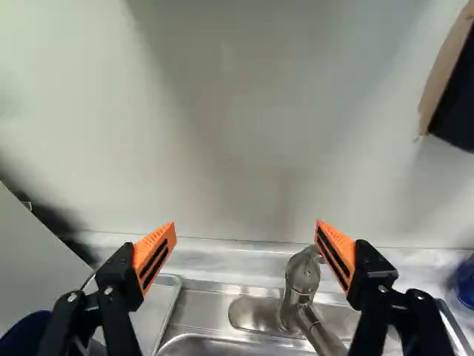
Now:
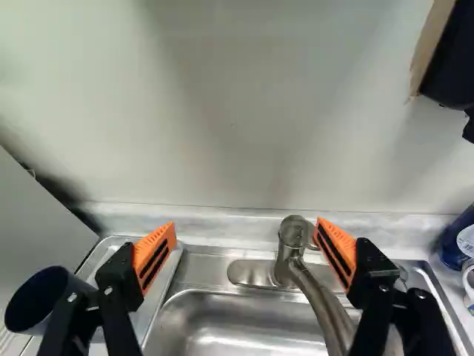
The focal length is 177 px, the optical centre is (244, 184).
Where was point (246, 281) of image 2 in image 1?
[249, 325]
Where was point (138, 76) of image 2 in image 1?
[142, 114]
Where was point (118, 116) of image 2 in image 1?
[121, 151]
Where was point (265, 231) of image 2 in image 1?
[269, 267]
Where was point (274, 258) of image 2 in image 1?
[279, 297]
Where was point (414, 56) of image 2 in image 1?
[422, 98]
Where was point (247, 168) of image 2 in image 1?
[251, 202]
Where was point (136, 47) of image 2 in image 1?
[142, 87]
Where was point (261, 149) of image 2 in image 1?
[266, 184]
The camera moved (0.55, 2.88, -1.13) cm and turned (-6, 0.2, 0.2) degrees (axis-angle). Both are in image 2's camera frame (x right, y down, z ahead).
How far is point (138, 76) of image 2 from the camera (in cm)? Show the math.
Same point in image 1: (142, 114)
Lens distortion: small
With the camera's turn undone = (142, 114) rotated by (6, -0.2, -0.2) degrees = (136, 92)
Parallax in y = 92 - 76 = 16 px
Pixels from centre = 92 - 184 = -92 px
Depth = (focal length · move down - pixels from centre · move ahead) / parallax = (177 · 2.88 - (-92) · (-1.13)) / 16 = (509.76 - 103.96) / 16 = 405.8 / 16 = 25.4 cm
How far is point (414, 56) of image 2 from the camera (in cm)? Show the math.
Same point in image 1: (422, 98)
Lens distortion: too large to triangulate
Depth ≈ 19.8 cm
